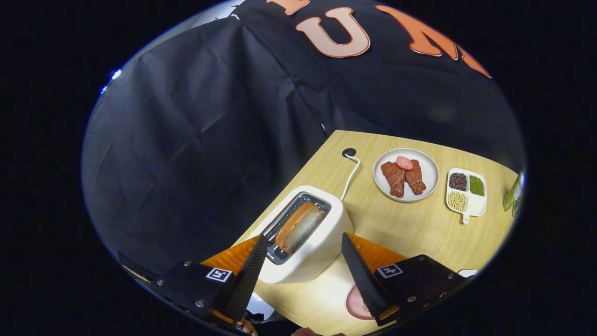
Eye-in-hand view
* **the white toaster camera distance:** 21.6 cm
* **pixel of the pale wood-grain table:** (397, 224)
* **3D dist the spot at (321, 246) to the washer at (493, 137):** no washer visible
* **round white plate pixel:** (429, 161)
